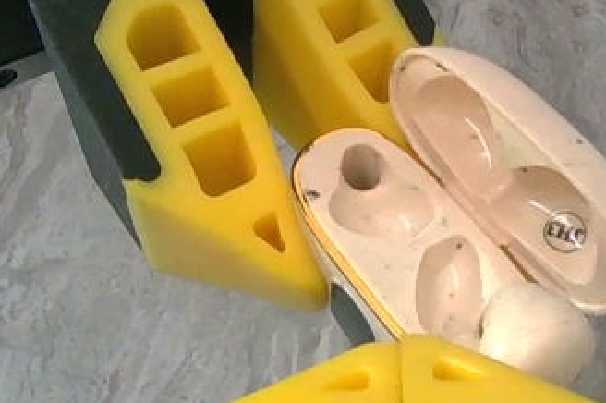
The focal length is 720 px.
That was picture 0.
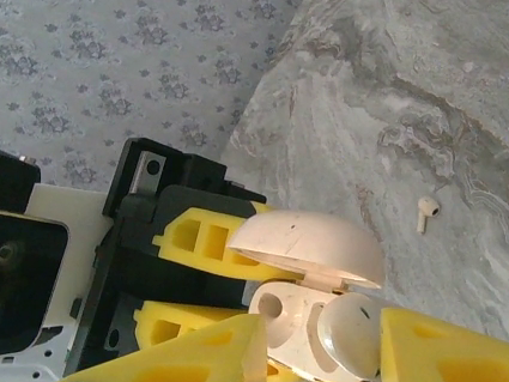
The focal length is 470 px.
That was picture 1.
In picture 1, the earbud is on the right.
